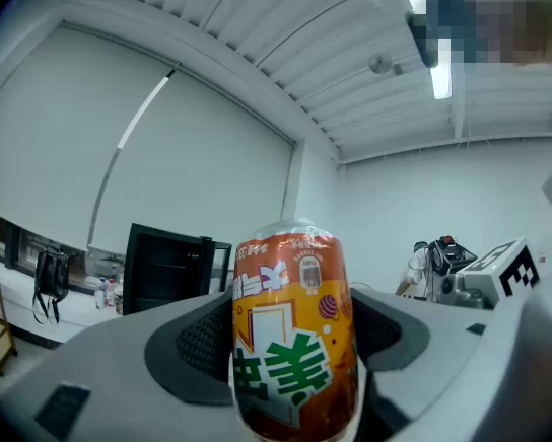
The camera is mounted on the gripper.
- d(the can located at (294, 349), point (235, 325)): 0.04 m
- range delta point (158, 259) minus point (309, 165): -1.30 m
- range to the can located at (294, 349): 0.06 m
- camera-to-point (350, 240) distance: 2.13 m
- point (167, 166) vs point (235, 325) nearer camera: Point (235, 325)
